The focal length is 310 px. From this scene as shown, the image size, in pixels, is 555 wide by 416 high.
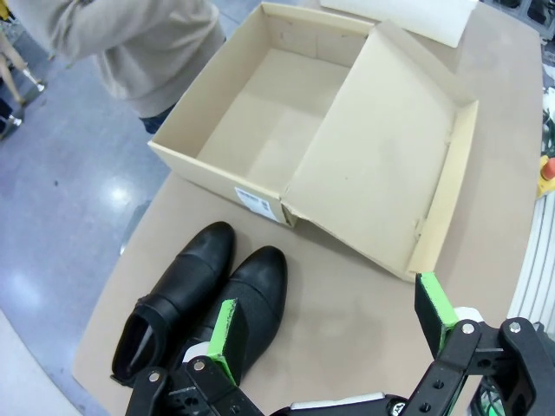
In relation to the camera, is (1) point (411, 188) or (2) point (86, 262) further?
(2) point (86, 262)

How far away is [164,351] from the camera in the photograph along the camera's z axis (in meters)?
0.35

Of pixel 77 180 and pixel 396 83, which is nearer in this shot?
pixel 396 83

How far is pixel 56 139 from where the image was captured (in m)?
1.82

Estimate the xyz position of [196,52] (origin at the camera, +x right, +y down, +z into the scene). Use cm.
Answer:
(-19.1, -37.4, 59.8)

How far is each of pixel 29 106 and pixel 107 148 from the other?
1.41 metres

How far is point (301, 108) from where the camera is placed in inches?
20.57

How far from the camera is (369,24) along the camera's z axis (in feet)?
1.39

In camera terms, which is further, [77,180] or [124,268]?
[77,180]

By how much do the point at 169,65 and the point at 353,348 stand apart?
0.62 metres

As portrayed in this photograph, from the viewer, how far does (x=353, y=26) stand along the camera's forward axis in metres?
0.44

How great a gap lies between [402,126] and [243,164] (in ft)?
0.85

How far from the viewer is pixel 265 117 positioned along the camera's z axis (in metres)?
0.52

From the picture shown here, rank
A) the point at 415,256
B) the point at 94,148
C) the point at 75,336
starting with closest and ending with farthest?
the point at 415,256
the point at 75,336
the point at 94,148

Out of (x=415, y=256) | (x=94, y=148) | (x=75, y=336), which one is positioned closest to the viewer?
(x=415, y=256)

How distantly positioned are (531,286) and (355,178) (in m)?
0.44

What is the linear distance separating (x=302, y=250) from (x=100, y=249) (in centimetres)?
147.7

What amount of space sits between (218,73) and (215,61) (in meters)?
0.02

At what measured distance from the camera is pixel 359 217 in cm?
38.1

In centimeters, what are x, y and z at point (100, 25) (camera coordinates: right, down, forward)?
(-29.4, -31.7, 37.0)

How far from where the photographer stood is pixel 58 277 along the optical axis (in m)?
1.50

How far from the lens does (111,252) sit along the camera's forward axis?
1.49 metres

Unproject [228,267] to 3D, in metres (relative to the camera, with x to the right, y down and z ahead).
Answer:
(-0.078, 0.063, 0.436)
